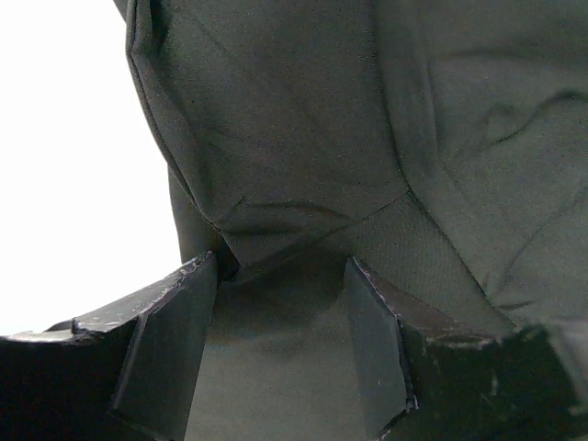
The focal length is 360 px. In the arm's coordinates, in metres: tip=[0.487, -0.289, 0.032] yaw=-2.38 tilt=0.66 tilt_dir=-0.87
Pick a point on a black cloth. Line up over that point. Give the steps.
Black cloth: pixel (276, 138)
Going straight down, the gripper lands at: (279, 264)
Offset right in the image ≈ 0.000 m
Offset up in the image ≈ 0.050 m
Image right, in the arm's axes = (cos(yaw), sin(yaw)) = (cos(-2.38), sin(-2.38)) = (-0.724, -0.690)
Image up, in the arm's axes = (-sin(yaw), cos(yaw)) = (0.690, -0.724)
Move = offset right · image right + offset up · image up = 0.000 · (-0.724, -0.690) + 0.050 · (0.690, -0.724) = (0.034, -0.036) m
Target = tip + move = (0.487, -0.289) + (0.034, -0.036) = (0.521, -0.325) m
Length of the move = √(0.034² + (-0.036)²) = 0.050 m
Lined up before moving (within 0.02 m)? 0.050 ≥ 0.02, so no
